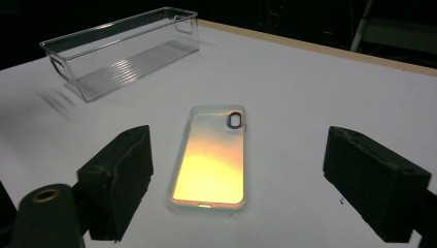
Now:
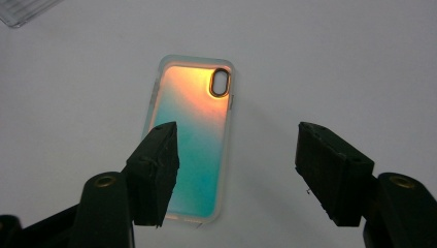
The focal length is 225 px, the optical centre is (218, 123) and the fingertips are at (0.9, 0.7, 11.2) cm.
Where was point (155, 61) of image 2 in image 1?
[187, 112]
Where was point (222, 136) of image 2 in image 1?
[239, 153]
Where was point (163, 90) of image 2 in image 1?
[192, 129]
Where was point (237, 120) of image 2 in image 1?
[252, 146]
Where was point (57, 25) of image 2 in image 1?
[118, 99]
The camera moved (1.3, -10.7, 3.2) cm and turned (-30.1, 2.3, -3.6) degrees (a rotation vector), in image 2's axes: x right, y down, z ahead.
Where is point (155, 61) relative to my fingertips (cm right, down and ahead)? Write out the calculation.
In image 1: (187, 112)
Lens distortion: small
Without the rotation = (187, 112) rotated by (30.1, -2.3, 3.6) degrees = (176, -26)
Disparity in y = -26 − 61 = -87 px
Pixels from centre = -26 − 123 = -149 px
Depth = (focal length × move down − pixels from centre × move ahead) ÷ disparity = (225 × (-10.7) − (-149) × 3.2) ÷ (-87) = (-2407.5 − (-476.8)) ÷ (-87) = -1930.7 ÷ (-87) = 22.2 cm
Right of the camera = (x − centre x) × depth ÷ focal length = (155 − 218) × 22.2 ÷ 225 = -6.2 cm
Down from the camera = (y − centre y) × depth ÷ focal length = (61 − 123) × 22.2 ÷ 225 = -6.1 cm
From the fingertips = (right, down, depth) − fingertips = (-6.2, -6.1, 22.2) − (0.9, 0.7, 11.2) = (-7.1, -6.8, 11.0) cm
If I closed now, would that point be between the fingertips? no
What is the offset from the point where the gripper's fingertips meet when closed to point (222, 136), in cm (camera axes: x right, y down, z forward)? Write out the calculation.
In image 1: (239, 153)
Lens distortion: small
Without the rotation = (239, 153) rotated by (30.1, -2.3, 3.6) degrees = (233, 31)
Disparity in y = 31 − 136 = -105 px
Pixels from centre = 31 − 123 = -92 px
Depth = (focal length × move down − pixels from centre × move ahead) ÷ disparity = (225 × (-10.7) − (-92) × 3.2) ÷ (-105) = (-2407.5 − (-294.4)) ÷ (-105) = -2113.1 ÷ (-105) = 20.1 cm
Right of the camera = (x − centre x) × depth ÷ focal length = (222 − 218) × 20.1 ÷ 225 = 0.4 cm
Down from the camera = (y − centre y) × depth ÷ focal length = (136 − 123) × 20.1 ÷ 225 = 1.2 cm
From the fingertips = (right, down, depth) − fingertips = (0.4, 1.2, 20.1) − (0.9, 0.7, 11.2) = (-0.5, 0.5, 8.9) cm
If I closed now, would that point be between the fingertips? no
